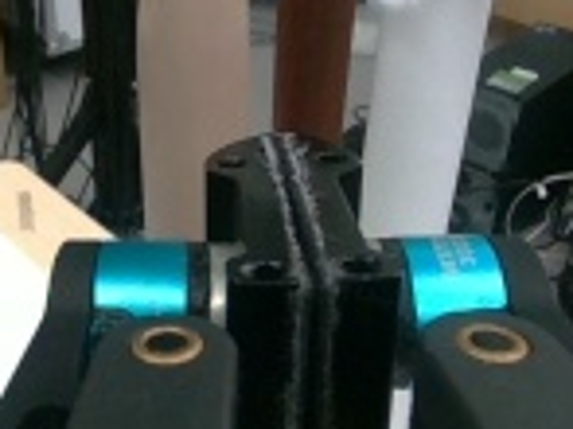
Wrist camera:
Question: What distance separates the spot at (532, 95) from the spot at (118, 40) in feet? Number only.
Answer: 2.6

Question: What's the z-distance of the spot at (103, 68) from the camera in feet? Number only.
Answer: 5.2

Question: Estimate the distance from the camera to the spot at (438, 99). Measure in feet. Number only.
Answer: 0.5

Question: Which is further off, the spot at (477, 17) or the spot at (508, 146)?
Answer: spot at (508, 146)

Question: How far away does the spot at (118, 40) sit from the point where this was shot in feet? Number only.
Answer: 5.1

Question: Tell me the depth offset from the spot at (344, 364) to the spot at (532, 95). Measure in feet. Number only.
Answer: 5.2

